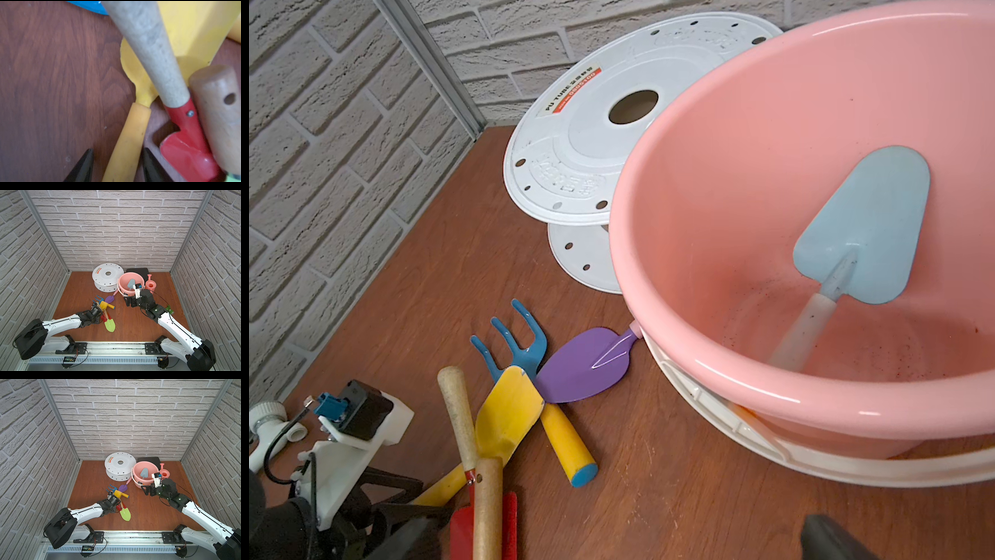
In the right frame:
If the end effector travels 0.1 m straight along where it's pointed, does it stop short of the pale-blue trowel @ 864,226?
yes
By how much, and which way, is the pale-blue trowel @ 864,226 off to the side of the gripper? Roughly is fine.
16 cm to the right.
